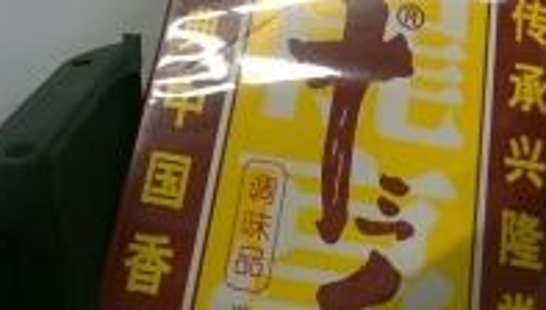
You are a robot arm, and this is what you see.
is the box at 370,123 closer than 20cm to the camera
Answer: yes
Tell me the distance from the viewpoint to the spot at 70,73.
Answer: 7.9cm
Distance between the box at 370,123 and the spot at 522,106 please
Answer: 2.2cm
